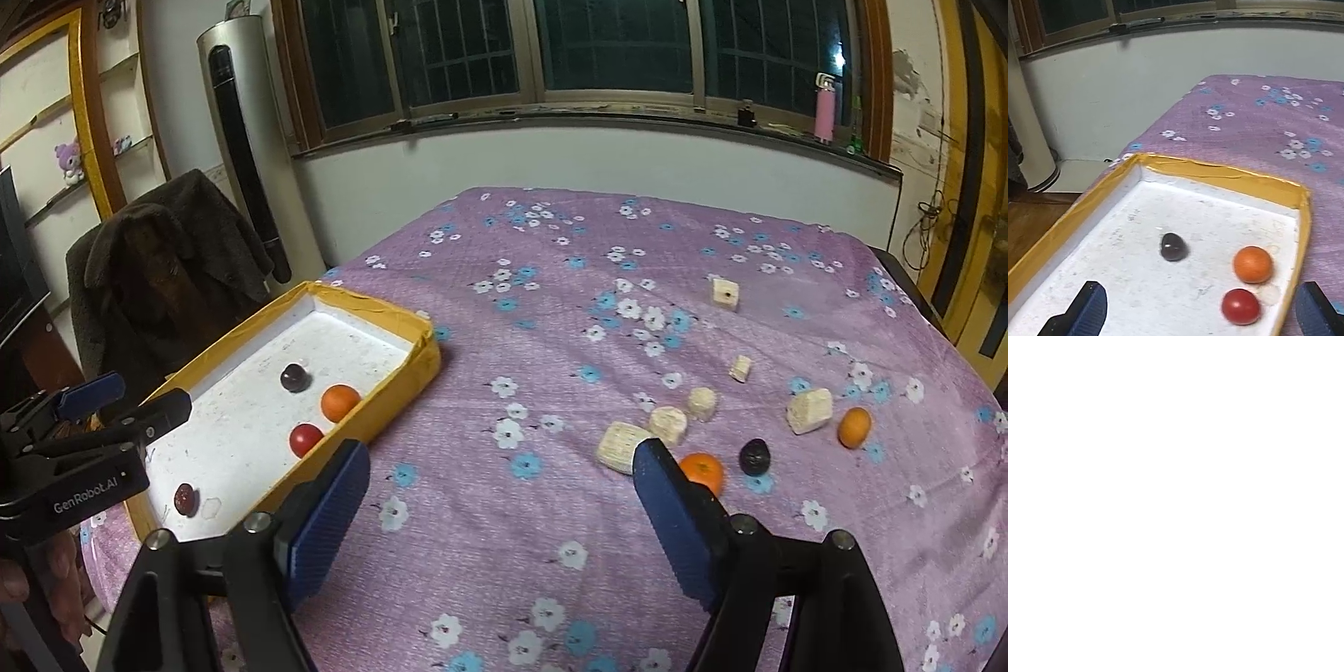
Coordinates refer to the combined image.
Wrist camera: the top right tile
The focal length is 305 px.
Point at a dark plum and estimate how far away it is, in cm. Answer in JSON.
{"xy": [1174, 246], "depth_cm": 27.5}
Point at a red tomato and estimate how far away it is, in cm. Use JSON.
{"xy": [1240, 306], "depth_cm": 21.6}
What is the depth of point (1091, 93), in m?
1.579
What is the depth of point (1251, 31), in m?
1.135
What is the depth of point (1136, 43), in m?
1.316
